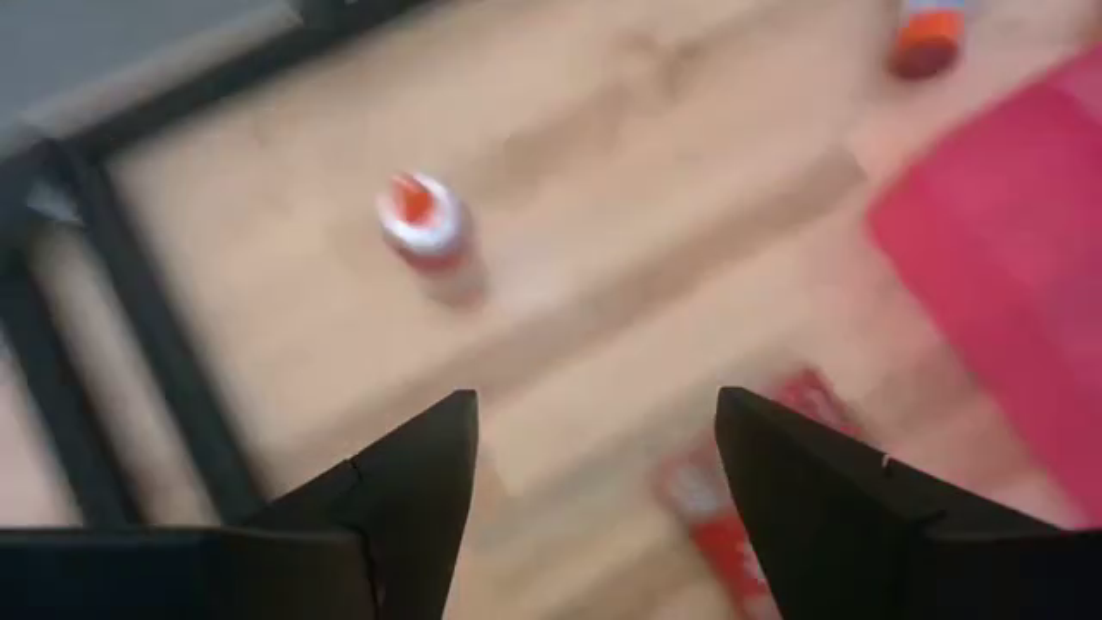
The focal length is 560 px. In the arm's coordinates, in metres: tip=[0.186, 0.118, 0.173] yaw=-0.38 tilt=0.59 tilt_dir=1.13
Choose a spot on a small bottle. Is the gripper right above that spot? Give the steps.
Small bottle: pixel (932, 28)
Going straight down, the gripper lands at: (560, 438)
Gap right in the picture ≈ 0.208 m
Gap up in the picture ≈ 0.224 m
Picture right, in the arm's axes = (cos(yaw), sin(yaw)) = (cos(-0.38), sin(-0.38)) = (0.929, -0.371)
Picture up, in the arm's axes = (-sin(yaw), cos(yaw)) = (0.371, 0.929)
Move = gap right × picture right + gap up × picture up = 0.208 × (0.929, -0.371) + 0.224 × (0.371, 0.929) = (0.276, 0.131) m
Target = tip + move = (0.186, 0.118) + (0.276, 0.131) = (0.462, 0.249) m
Distance to move = √(0.276² + 0.131²) = 0.306 m
Lined up (within 0.02 m)? 0.306 ≥ 0.02, so no
